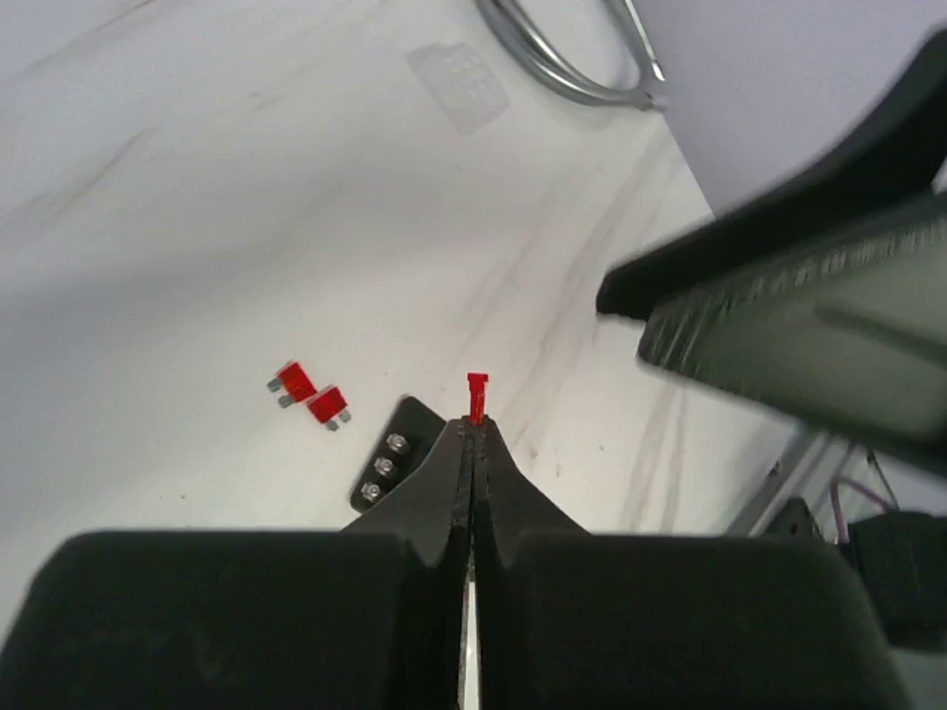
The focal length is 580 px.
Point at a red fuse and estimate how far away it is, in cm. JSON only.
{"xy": [327, 406], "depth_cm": 29.5}
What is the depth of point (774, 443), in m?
0.57
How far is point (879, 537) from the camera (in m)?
0.41
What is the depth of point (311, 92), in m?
0.36
